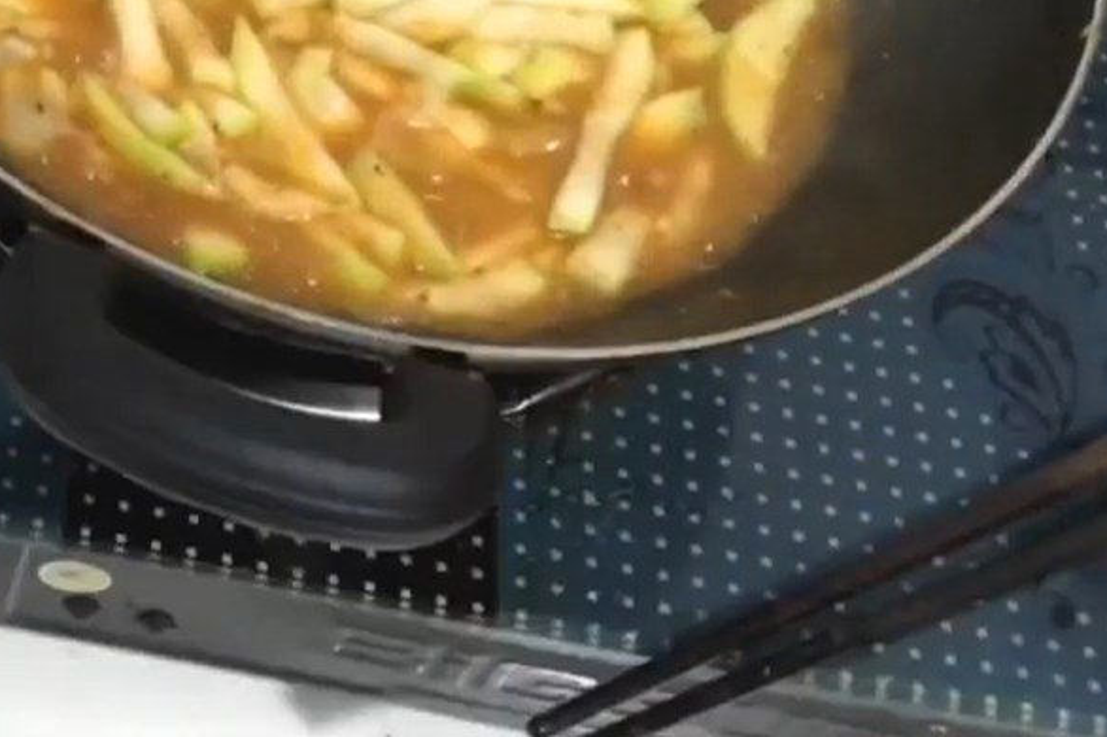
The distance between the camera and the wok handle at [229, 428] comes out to 27.1 inches.
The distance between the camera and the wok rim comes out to 27.6 inches.
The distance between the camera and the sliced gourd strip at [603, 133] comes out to 33.2 inches.
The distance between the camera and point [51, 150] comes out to 31.7 inches.
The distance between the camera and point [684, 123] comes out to 33.7 inches.
